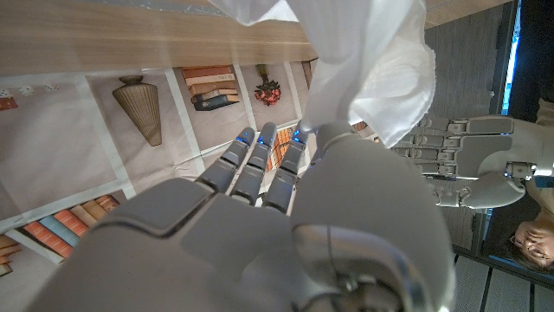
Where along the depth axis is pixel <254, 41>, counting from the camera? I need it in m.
~0.357 metres
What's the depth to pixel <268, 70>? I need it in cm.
~57.9 centimetres
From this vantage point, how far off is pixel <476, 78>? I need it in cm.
~127.3 centimetres
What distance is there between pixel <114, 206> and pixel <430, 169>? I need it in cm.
~60.1 centimetres
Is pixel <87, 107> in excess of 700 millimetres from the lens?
No
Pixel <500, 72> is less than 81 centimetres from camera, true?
No
